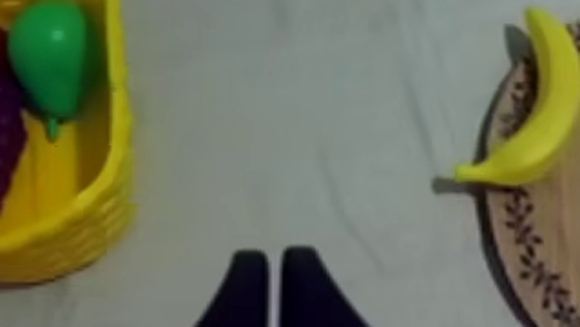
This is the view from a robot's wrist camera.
Q: To shift a zoomed-in viewing window from the green pear over to the banana, would the window move left or right?
A: Right.
Q: If a hand at the photo's centre retreats from the green pear, does it go right or left?
A: Right.
Q: Suppose a fan blew on the banana from the side that faces away from the centre of the picture. Which way would it get pushed, left or right?
A: Left.
